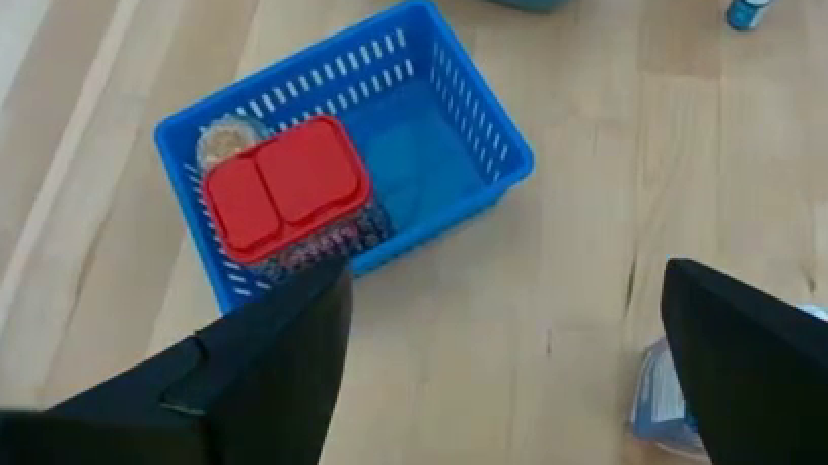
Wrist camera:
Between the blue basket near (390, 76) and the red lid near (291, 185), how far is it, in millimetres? Approximately 116 millimetres.
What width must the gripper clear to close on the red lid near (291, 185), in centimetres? Approximately 6.3 centimetres.
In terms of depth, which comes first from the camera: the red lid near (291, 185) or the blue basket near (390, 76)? Should be the red lid.
